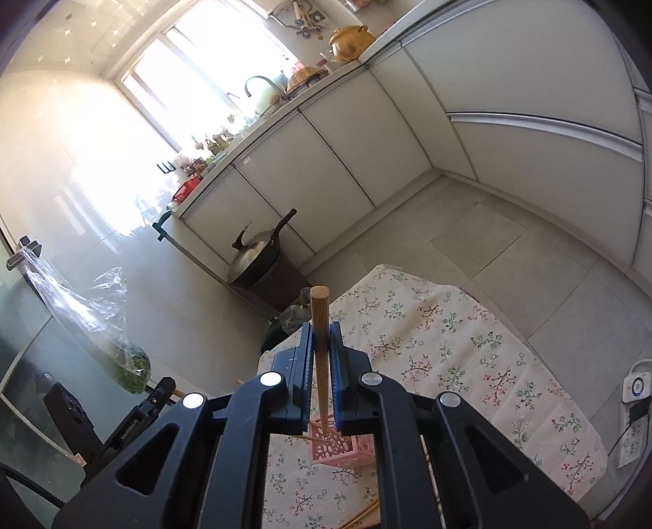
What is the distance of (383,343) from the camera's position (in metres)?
0.458

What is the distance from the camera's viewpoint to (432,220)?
1.046 metres

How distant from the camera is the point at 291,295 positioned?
3.786 ft

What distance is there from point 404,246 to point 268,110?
1.126 metres

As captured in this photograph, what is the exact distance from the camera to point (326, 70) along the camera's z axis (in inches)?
42.27

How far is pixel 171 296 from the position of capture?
817 mm

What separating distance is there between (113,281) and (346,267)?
3.408 ft

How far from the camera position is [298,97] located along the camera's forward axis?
946 mm

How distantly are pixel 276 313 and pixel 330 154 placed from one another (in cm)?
81.0

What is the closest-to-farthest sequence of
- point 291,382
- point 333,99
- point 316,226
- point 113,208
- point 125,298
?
point 291,382 < point 125,298 < point 113,208 < point 333,99 < point 316,226

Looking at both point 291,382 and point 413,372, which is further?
point 413,372

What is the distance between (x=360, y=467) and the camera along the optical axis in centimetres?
30.8

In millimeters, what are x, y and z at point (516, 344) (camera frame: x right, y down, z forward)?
(298, 115, 287)

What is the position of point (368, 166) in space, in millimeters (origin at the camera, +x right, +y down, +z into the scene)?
(230, -511, 1159)

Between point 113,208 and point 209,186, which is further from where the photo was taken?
point 209,186

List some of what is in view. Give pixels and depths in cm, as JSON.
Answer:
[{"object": "wok", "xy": [257, 261], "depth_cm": 100.0}]

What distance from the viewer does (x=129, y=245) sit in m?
0.738

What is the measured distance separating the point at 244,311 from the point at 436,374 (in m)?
1.005
